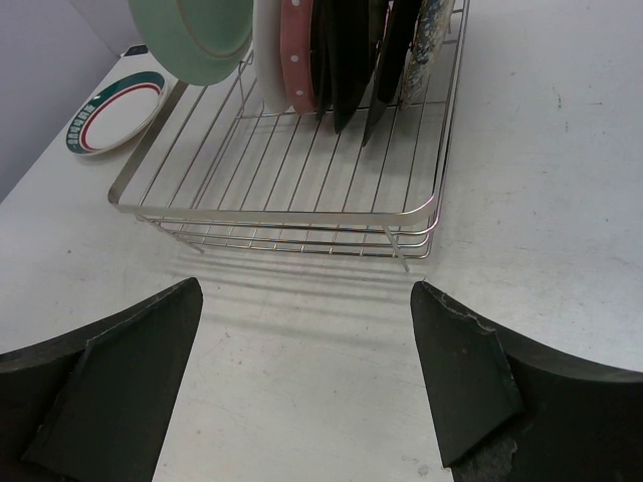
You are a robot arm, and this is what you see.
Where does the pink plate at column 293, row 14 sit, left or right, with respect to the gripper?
Left.

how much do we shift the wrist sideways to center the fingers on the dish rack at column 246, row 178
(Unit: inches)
3.5 inches to the left.

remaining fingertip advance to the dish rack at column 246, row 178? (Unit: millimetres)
295 millimetres.

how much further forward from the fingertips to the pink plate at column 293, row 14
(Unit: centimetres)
30.3 centimetres.

